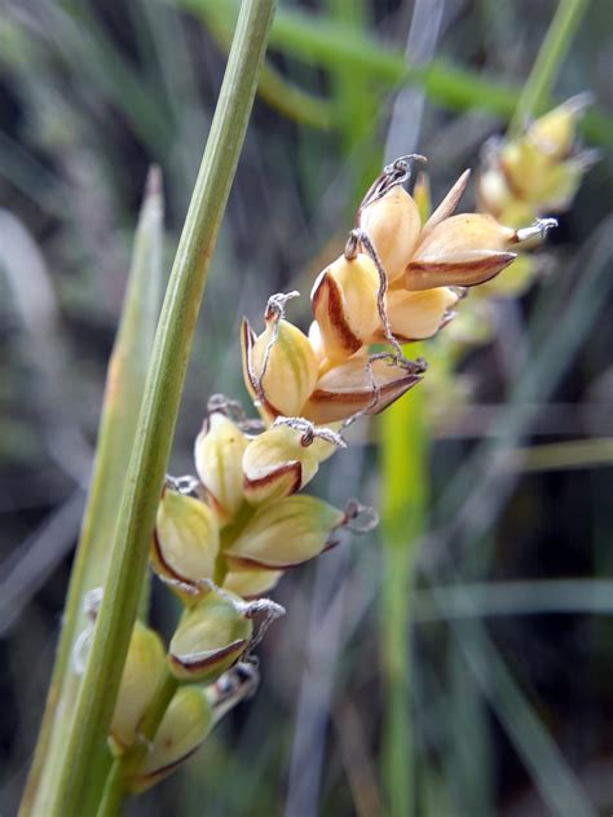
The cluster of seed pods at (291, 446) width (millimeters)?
6 millimetres
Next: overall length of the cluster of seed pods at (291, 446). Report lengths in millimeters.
20 millimetres
